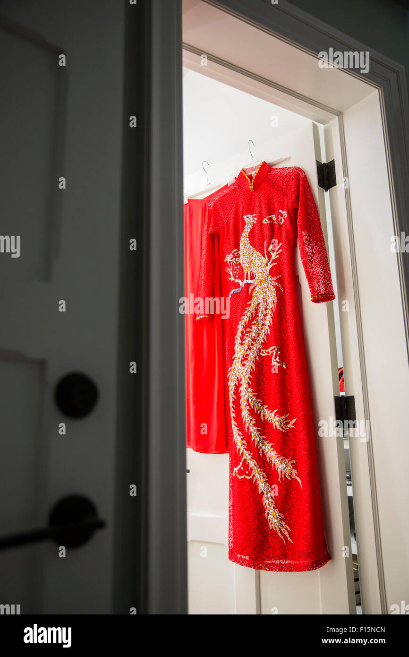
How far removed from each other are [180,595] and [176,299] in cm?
51

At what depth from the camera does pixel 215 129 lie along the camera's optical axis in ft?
6.59

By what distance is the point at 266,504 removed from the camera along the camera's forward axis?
4.77ft

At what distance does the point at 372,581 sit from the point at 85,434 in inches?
42.4

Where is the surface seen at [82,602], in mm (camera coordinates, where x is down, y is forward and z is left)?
(428, 680, 191)

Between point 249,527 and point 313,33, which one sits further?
point 249,527

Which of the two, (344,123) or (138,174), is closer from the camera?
(138,174)

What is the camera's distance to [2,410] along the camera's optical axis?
25.7 inches

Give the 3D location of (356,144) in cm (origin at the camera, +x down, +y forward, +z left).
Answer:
(-62, 148, -52)

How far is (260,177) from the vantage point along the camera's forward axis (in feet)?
5.41

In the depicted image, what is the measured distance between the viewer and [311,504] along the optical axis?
137 cm

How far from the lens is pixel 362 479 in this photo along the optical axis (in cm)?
137

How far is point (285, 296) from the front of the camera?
5.03 feet

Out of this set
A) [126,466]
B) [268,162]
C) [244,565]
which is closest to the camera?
[126,466]

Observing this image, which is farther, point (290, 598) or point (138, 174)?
point (290, 598)

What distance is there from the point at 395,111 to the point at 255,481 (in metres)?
1.29

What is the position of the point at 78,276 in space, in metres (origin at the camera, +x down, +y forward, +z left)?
(-0.09, 0.74, 0.22)

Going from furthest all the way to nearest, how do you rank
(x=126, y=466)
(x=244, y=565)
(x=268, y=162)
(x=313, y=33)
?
1. (x=268, y=162)
2. (x=244, y=565)
3. (x=313, y=33)
4. (x=126, y=466)

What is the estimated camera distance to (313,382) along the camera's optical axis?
4.91 feet

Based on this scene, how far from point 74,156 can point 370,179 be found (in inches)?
40.5

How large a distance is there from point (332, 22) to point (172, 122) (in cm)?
76

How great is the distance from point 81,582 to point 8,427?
27cm

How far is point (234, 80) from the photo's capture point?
134 cm
